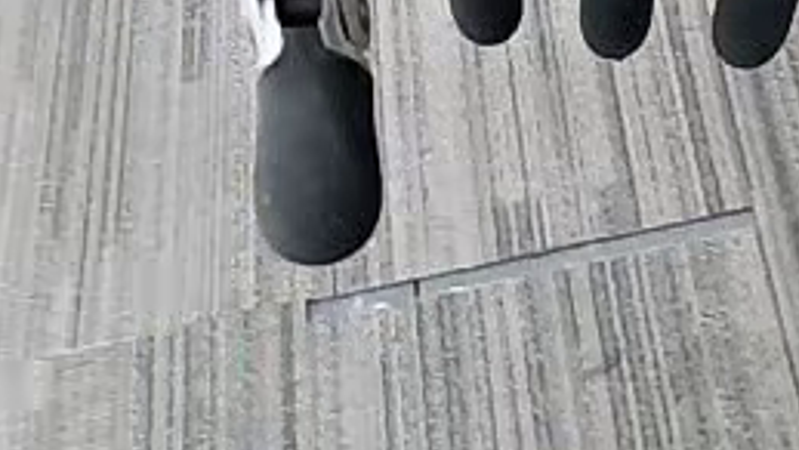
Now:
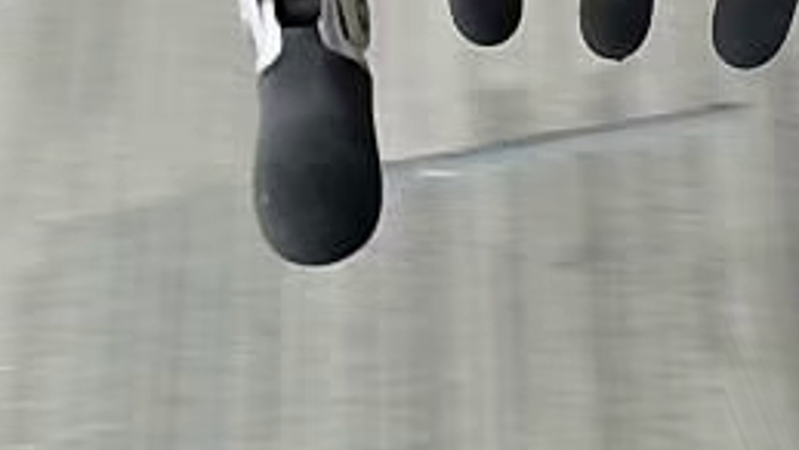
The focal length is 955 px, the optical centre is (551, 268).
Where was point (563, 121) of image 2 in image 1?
[575, 233]
